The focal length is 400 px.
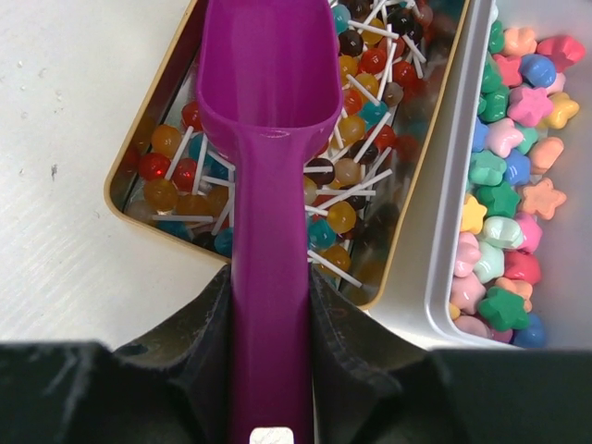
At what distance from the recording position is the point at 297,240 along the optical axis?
0.12 metres

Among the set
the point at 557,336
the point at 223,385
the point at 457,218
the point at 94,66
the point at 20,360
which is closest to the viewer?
the point at 20,360

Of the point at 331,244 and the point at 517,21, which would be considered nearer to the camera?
the point at 331,244

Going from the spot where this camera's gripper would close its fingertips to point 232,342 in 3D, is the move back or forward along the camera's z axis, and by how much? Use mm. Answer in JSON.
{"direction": "back", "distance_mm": 38}

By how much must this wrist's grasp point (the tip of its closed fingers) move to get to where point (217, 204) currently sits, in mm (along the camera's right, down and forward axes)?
(-28, -27, 42)

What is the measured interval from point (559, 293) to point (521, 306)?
0.03 metres

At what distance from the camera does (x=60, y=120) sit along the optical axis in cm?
18.5

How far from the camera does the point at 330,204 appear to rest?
0.20 m

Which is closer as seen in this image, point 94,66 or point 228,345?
point 228,345

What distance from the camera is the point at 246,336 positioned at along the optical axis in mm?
109

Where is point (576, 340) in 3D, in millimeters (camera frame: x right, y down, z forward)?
(139, 59, 204)

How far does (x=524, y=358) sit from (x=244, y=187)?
10.4 cm

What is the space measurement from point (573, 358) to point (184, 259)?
0.576 feet

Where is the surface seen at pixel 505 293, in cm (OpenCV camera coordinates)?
(10.9, 3.8, 21.3)

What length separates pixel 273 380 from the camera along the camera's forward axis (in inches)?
4.11

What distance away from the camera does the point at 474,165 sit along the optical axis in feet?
0.75

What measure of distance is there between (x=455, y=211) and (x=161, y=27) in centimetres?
17.2

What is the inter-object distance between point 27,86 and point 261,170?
0.446 feet

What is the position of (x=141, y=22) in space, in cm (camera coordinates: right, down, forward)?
(-8.0, -10.4, 20.3)

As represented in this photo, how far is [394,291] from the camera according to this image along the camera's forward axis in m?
0.19

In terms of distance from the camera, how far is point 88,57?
193 mm

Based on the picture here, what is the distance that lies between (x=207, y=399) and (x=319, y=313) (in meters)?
0.04

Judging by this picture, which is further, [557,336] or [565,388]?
[557,336]

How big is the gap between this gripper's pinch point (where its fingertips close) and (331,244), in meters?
0.06

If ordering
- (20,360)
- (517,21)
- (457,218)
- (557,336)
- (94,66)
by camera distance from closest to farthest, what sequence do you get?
(20,360), (457,218), (94,66), (557,336), (517,21)

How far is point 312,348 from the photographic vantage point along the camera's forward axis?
0.365ft

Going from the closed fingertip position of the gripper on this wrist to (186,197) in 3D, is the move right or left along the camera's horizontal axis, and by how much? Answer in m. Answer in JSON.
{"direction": "left", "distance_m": 0.043}
